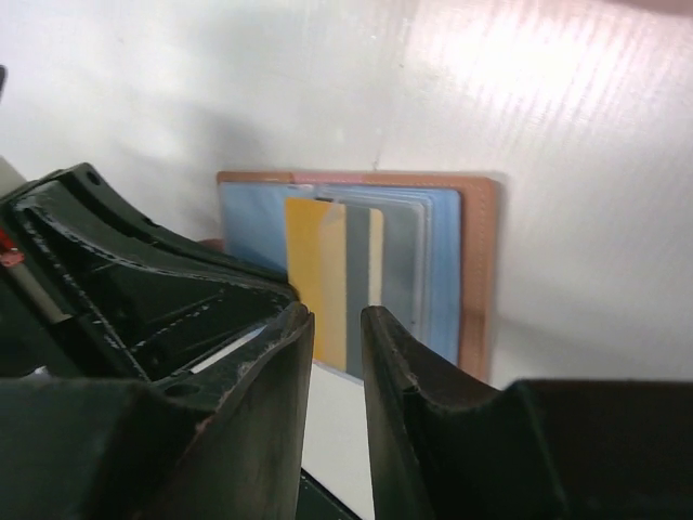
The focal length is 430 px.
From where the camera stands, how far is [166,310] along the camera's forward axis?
0.649ft

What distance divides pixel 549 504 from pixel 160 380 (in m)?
0.201

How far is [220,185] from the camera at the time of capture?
0.249 meters

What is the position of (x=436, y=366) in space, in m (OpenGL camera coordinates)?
(0.019, -0.022, -0.086)

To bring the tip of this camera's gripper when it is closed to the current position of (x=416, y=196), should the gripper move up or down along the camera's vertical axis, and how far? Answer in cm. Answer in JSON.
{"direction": "up", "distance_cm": 4.3}

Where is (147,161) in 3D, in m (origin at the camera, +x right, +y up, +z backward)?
(-0.135, 0.065, -0.290)

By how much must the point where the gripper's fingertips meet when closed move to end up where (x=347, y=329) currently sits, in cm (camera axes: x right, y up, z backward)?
(0.4, -1.7, -5.7)

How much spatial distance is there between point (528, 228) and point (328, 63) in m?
0.113

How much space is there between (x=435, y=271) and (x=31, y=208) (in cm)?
15.8

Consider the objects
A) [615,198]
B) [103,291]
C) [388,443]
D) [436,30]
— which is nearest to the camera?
[388,443]

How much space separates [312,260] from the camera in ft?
0.688

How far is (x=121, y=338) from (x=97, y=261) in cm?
3.6

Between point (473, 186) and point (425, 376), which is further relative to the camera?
point (473, 186)

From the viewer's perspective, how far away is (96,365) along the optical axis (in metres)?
0.184

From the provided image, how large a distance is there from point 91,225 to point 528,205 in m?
0.174

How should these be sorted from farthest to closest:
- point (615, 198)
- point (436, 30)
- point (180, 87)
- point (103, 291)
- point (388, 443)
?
point (180, 87)
point (103, 291)
point (436, 30)
point (615, 198)
point (388, 443)

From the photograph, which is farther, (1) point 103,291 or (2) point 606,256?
(1) point 103,291

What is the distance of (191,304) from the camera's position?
20.1 centimetres

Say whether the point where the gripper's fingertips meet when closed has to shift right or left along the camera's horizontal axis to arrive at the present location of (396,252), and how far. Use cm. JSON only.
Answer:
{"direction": "right", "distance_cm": 2.5}

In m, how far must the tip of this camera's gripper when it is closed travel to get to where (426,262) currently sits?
0.046

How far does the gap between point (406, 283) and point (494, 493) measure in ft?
0.484

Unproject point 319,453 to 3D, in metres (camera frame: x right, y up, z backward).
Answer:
(-0.014, -0.115, -0.248)

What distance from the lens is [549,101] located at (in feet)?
0.473

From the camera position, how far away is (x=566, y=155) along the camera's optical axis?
0.144 meters

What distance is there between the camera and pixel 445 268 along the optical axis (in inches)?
6.64

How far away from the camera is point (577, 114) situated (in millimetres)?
140

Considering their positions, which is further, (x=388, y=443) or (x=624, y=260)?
(x=624, y=260)
